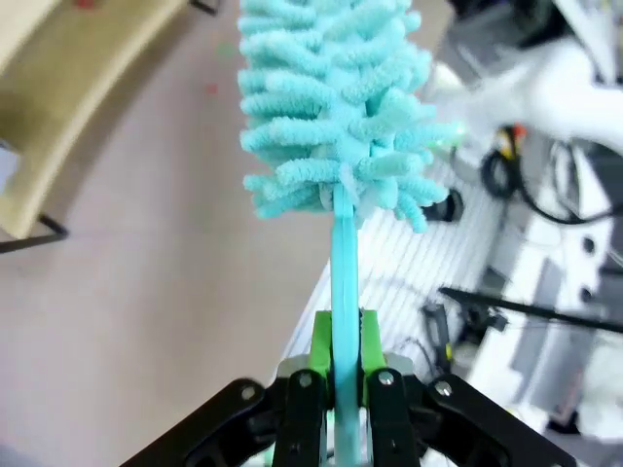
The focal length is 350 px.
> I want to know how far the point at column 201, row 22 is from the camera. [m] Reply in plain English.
The range from the camera to the point at column 201, row 22 is 0.455m.
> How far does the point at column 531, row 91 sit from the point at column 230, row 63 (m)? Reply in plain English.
Straight-line distance, the point at column 230, row 63 to the point at column 531, row 91: 0.509m.
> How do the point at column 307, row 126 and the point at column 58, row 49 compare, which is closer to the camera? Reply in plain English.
Of the point at column 58, row 49 and the point at column 307, row 126, the one nearer the lens is the point at column 307, row 126.
